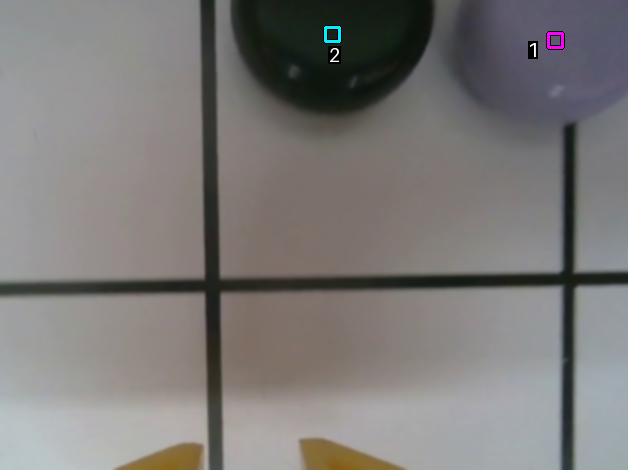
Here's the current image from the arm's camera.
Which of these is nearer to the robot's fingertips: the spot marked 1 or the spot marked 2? spot marked 2
